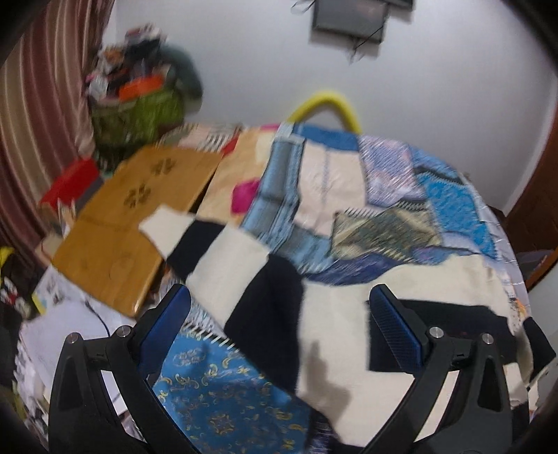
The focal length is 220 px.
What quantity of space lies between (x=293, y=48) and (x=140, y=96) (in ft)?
2.98

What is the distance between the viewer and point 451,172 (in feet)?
1.73

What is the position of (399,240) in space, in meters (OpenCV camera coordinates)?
(0.226, 0.029, 0.358)

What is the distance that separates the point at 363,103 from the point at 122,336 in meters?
1.46

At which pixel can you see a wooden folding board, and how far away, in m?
(133, 213), 0.414 m

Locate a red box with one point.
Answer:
(70,182)

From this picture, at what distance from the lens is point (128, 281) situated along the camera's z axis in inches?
12.27

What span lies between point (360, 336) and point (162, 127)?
105.6cm

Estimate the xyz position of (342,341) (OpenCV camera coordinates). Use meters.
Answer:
(0.066, 0.122, 0.197)

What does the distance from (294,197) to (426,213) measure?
30.9 cm

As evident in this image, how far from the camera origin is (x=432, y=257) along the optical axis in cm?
31.0

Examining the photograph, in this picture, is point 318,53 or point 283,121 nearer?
point 318,53

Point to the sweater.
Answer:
(335, 314)

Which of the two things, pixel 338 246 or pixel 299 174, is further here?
pixel 299 174

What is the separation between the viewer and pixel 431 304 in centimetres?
21.7

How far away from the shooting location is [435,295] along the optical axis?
0.738 ft

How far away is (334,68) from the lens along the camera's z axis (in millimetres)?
999

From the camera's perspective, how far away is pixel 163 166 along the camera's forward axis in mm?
541

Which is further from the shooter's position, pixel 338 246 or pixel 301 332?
pixel 338 246

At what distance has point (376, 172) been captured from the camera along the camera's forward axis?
1.693 feet
